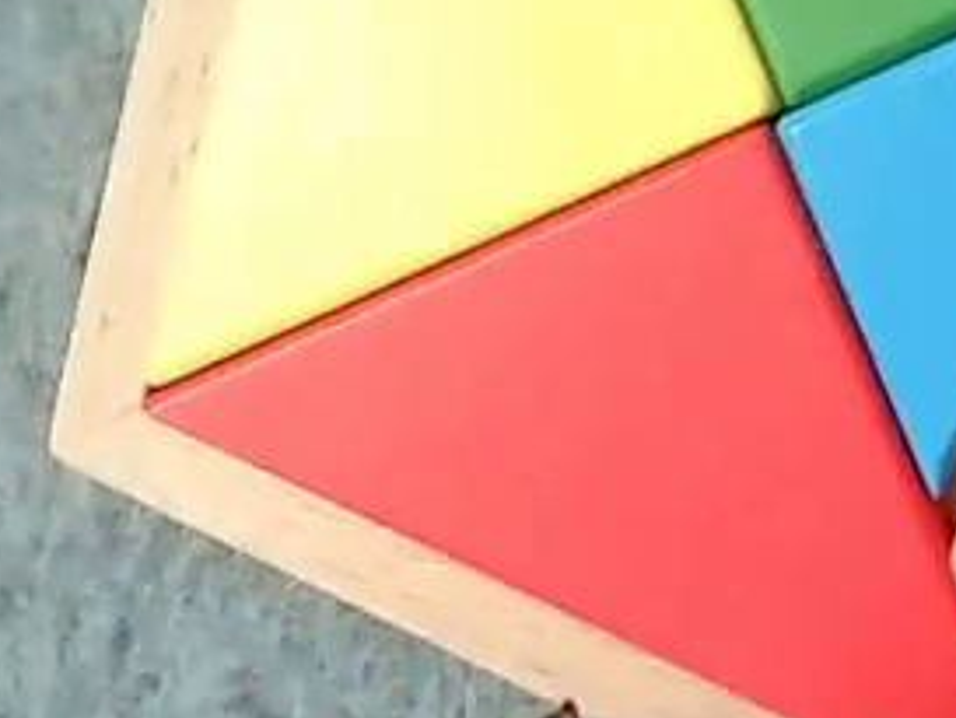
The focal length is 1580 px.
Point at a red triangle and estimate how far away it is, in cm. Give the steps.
Location: (621, 408)
Opposite edges: (589, 619), (793, 189)
Span in the image = √((793 - 589)² + (619 - 189)²) = 476 px
True span ≈ 4.4 cm
Depth = focal length × true span / span in the image = 1580 × 4.4 / 476 = 14.6 cm
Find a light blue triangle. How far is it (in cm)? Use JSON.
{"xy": [940, 169], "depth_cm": 12.6}
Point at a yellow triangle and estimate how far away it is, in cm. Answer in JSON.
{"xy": [488, 19], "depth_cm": 13.4}
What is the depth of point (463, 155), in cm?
13.8
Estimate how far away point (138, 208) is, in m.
0.151
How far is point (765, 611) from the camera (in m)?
0.141
